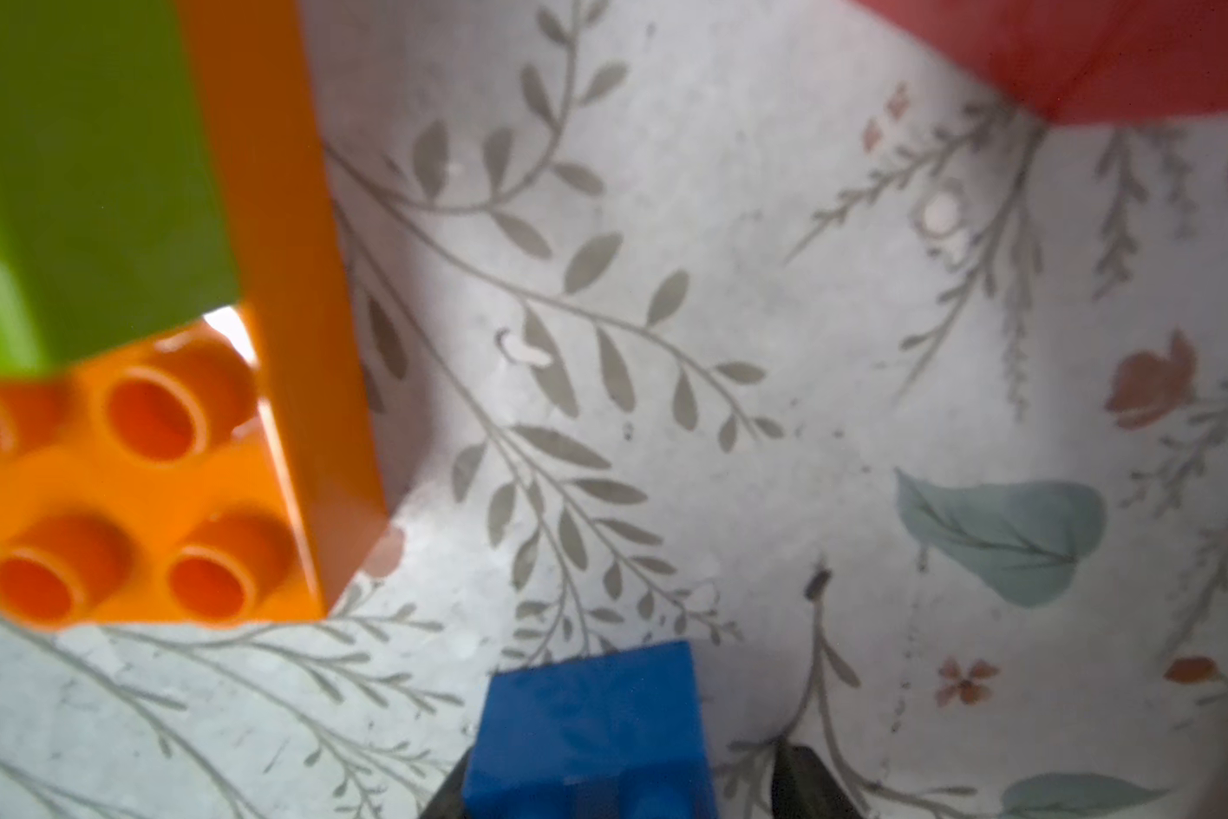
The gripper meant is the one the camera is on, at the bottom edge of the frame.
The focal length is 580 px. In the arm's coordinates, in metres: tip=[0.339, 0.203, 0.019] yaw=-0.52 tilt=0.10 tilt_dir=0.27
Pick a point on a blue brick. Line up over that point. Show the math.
Blue brick: at (590, 734)
Going straight down, the gripper lands at: (642, 757)
Offset right in the image ≈ -0.008 m
Offset up in the image ≈ 0.022 m
Image right, in the arm's axes = (cos(yaw), sin(yaw)) = (cos(-0.52), sin(-0.52)) = (0.868, -0.497)
Image up, in the arm's axes = (-sin(yaw), cos(yaw)) = (0.497, 0.868)
Move = offset right × image right + offset up × image up = -0.008 × (0.868, -0.497) + 0.022 × (0.497, 0.868) = (0.004, 0.023) m
Target = tip + move = (0.339, 0.203) + (0.004, 0.023) = (0.343, 0.226) m
Length of the move = √(0.004² + 0.023²) = 0.023 m
Lined up before moving (within 0.02 m)? 0.023 ≥ 0.02, so no
